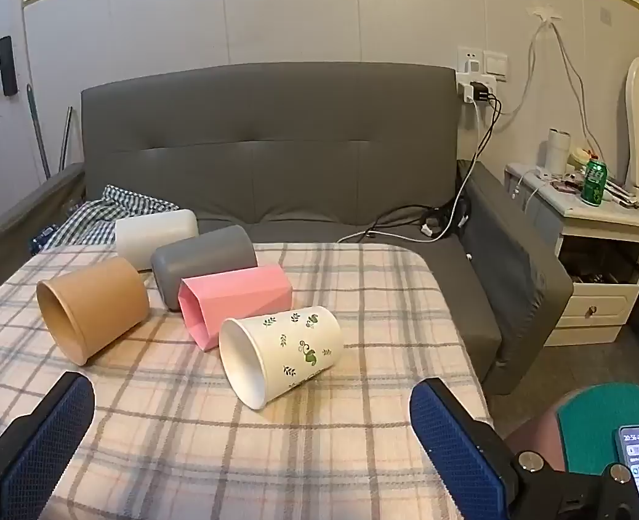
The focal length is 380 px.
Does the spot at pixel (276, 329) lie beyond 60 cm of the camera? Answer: No.
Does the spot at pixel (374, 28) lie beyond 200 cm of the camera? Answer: No.
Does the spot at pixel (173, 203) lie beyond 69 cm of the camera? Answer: Yes.
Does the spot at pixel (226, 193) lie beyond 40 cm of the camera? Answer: Yes.
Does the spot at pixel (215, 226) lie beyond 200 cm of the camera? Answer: No.
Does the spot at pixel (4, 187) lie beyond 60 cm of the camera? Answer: Yes.
